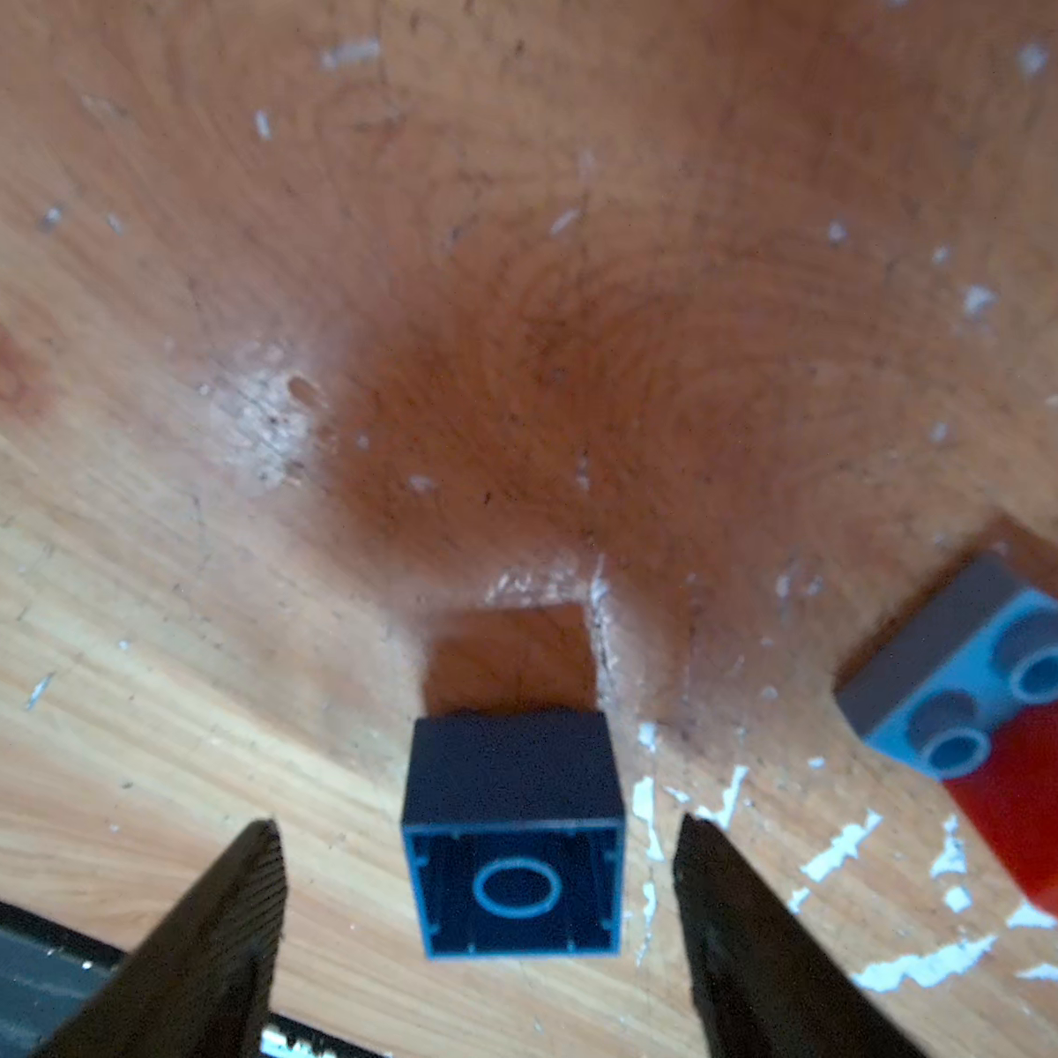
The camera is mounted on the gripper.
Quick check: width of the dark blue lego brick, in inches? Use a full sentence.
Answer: From the image, the width of the dark blue lego brick is estimated at 1.3 inches.
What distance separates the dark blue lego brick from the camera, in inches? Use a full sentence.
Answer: From where the picture was taken, the dark blue lego brick is about 3.4 inches away.
